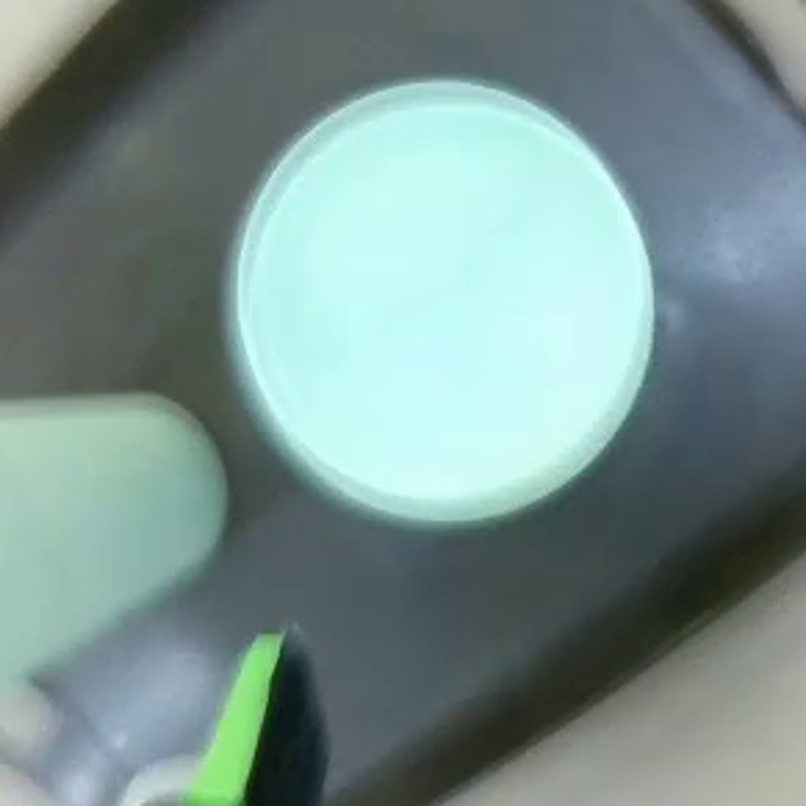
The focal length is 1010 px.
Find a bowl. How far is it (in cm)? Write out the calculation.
Position in the image: (444, 300)
Opposite edges: (228, 301), (652, 301)
Span in pixels = 652 − 228 = 424 px
Physical span ≈ 11.8 cm
Distance = focal length × physical span ÷ span in pixels = 1010 × 11.8 ÷ 424 = 28.1 cm
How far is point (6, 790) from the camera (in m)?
0.365
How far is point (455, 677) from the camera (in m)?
0.320
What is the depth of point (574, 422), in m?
0.258
